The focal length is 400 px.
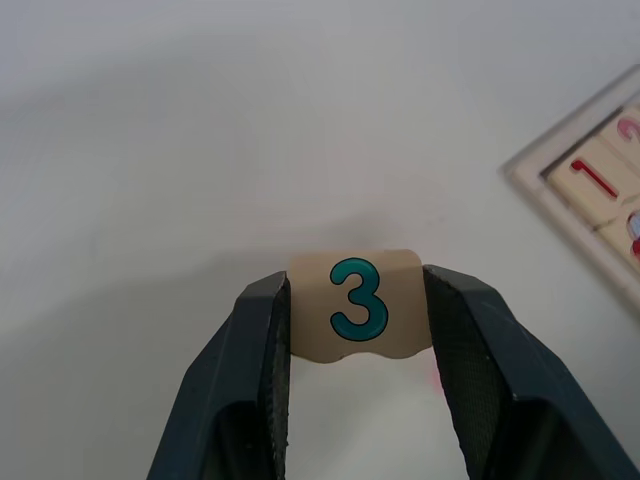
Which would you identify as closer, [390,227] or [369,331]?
[369,331]

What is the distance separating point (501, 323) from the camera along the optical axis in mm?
68

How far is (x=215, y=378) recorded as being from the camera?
0.203ft

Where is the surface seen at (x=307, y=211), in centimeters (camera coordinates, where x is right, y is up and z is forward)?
(-0.5, 0.9, 13.5)

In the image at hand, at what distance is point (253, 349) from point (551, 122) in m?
0.167

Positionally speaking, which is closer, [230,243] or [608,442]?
[608,442]

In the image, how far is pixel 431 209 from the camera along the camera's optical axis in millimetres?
144

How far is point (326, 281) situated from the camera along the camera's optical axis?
98mm

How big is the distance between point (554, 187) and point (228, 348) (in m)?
0.144

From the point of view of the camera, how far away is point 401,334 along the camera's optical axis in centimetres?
9.6

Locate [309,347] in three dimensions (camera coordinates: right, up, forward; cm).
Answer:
(-0.3, -2.6, 9.5)

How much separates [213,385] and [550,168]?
154mm

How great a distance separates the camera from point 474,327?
0.068 m

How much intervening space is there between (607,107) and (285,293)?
0.585 ft

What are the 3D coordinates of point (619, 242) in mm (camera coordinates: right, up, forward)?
(114, -2, 150)

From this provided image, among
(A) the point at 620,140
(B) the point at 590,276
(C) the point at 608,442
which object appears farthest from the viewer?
(A) the point at 620,140

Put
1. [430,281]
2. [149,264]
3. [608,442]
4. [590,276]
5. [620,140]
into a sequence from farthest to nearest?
[620,140] → [590,276] → [149,264] → [430,281] → [608,442]

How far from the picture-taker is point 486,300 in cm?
7.4

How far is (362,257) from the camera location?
0.327 feet

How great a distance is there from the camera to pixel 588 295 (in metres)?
0.143

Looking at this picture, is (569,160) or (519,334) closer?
(519,334)

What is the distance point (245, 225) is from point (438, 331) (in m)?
0.069

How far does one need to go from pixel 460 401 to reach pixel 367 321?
2.8cm
